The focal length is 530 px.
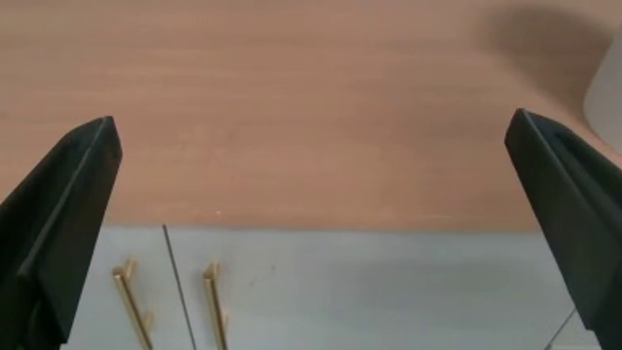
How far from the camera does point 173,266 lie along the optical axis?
439 millimetres

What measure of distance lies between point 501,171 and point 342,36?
23.3 centimetres

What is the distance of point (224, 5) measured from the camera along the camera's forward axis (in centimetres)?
60.3

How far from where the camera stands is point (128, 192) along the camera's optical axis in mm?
390

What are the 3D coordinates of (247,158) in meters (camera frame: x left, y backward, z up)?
(0.053, -0.421, 0.014)

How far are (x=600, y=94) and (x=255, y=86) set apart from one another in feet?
0.979

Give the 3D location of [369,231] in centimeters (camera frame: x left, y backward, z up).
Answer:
(-4.2, -39.2, -4.1)

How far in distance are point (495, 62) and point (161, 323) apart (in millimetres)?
426

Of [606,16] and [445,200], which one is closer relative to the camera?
[445,200]

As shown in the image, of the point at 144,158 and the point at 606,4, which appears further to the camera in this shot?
the point at 606,4

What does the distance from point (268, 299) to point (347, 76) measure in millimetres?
224

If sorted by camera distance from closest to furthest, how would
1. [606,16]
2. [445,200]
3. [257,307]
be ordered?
[445,200] < [257,307] < [606,16]

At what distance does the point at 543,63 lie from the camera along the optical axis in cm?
53.8

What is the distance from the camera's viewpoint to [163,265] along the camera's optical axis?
43.6 centimetres

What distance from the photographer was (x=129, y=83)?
0.489 m

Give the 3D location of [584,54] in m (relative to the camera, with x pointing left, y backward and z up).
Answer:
(-0.281, -0.553, 0.126)

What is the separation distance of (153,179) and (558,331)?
440mm

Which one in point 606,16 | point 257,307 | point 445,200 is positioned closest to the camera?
point 445,200

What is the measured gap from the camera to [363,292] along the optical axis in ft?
1.584

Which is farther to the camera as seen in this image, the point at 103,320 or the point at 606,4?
the point at 606,4

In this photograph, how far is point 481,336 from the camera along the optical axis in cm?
56.5

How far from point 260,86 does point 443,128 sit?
17.2 cm

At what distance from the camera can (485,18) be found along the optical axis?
60.0 cm
